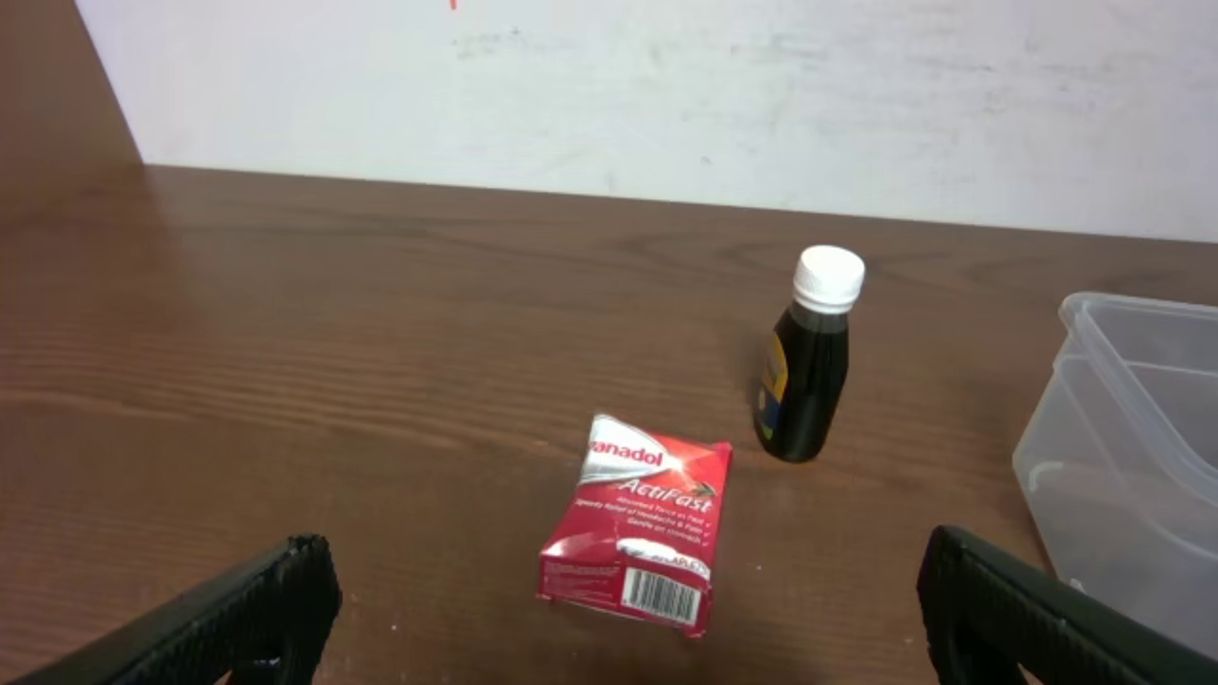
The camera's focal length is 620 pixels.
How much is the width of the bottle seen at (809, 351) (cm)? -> 3.8 centimetres
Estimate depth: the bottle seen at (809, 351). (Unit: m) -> 0.287 metres
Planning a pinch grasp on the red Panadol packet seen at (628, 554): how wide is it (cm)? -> 6.1 centimetres
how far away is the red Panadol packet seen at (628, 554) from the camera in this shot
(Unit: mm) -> 241 millimetres
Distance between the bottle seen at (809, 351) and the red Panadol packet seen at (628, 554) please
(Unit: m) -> 0.125 metres
